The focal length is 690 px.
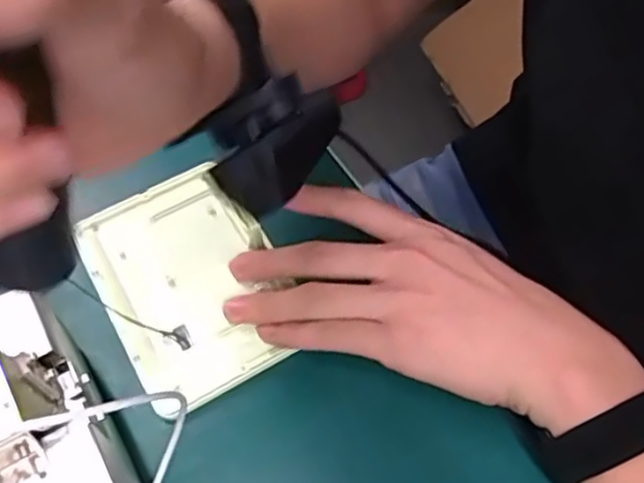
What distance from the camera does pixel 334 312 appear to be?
34.8 cm

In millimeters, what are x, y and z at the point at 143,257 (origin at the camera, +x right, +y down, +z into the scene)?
(-103, 9, 394)

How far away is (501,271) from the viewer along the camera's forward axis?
1.138 ft

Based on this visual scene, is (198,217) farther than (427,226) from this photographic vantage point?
Yes

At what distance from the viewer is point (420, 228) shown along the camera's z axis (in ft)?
1.191

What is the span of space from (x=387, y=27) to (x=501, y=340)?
21.1 cm

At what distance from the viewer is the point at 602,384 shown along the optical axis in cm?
30.4

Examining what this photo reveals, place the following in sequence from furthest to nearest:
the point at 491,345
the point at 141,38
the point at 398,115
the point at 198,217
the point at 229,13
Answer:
the point at 398,115 > the point at 198,217 > the point at 491,345 > the point at 229,13 > the point at 141,38

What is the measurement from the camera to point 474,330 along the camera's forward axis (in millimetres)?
326

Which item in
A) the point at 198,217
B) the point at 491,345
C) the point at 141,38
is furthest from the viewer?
the point at 198,217

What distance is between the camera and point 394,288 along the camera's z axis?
34.5 cm

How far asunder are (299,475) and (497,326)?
4.97 inches

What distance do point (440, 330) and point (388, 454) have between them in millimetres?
76

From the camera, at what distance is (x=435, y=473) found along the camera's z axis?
0.352 m

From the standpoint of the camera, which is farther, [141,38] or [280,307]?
[280,307]

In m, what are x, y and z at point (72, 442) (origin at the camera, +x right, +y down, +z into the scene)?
(-0.102, 0.082, 0.280)

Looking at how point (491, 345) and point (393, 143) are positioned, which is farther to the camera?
point (393, 143)

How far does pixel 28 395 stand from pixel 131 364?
3.35 inches

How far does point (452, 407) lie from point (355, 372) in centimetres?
5.4

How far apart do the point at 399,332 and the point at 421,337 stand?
0.011 meters

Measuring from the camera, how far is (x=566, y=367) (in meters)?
0.311

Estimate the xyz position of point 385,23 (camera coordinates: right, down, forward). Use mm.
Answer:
(39, -135, 423)

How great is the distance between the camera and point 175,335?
14.47 inches
